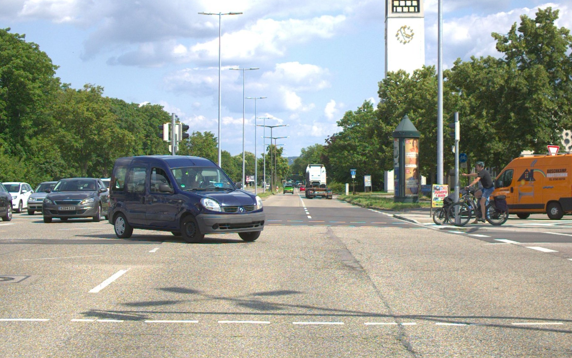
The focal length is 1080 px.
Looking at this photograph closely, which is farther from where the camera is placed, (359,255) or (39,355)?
(359,255)

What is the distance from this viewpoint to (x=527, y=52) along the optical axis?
54.5 meters

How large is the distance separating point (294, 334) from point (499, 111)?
46262 millimetres

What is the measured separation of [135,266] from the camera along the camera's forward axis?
15.8 m

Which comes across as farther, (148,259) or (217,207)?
(217,207)

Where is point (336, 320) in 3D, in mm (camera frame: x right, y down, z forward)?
(497, 1385, 10673)

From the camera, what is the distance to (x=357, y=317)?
431 inches

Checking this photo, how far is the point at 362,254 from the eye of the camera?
18670mm

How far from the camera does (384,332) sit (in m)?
10.00

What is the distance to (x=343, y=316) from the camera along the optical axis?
36.2 feet

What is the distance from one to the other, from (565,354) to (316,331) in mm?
2253

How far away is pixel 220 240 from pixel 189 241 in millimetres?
1129

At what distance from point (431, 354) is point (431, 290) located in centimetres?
453

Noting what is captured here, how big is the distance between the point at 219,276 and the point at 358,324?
4515 millimetres

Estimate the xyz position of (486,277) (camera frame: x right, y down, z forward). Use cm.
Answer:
(271, 133, 1469)

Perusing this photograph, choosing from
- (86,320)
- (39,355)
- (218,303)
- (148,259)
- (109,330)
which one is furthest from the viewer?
(148,259)

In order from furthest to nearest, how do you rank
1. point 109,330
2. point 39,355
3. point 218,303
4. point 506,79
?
point 506,79 → point 218,303 → point 109,330 → point 39,355

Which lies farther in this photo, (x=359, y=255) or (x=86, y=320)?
(x=359, y=255)

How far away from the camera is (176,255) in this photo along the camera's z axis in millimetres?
17916

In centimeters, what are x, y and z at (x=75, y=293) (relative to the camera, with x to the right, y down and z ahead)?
(-244, 132, 1254)

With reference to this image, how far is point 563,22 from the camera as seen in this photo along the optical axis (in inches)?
2128

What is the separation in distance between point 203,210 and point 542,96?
34.0 metres

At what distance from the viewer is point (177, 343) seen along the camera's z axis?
364 inches
